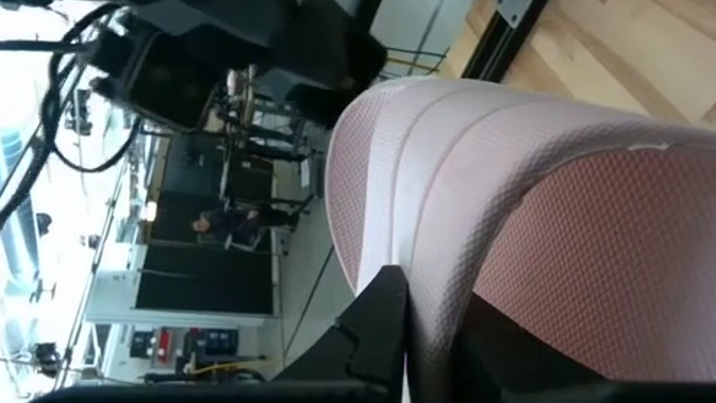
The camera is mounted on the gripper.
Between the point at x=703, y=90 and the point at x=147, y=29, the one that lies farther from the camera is the point at x=703, y=90.
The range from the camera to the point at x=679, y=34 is 44.5 centimetres.
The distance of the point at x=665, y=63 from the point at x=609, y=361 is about 43.6 centimetres.
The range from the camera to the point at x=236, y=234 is 483.9 centimetres.
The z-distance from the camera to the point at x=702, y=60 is 42.0 centimetres.
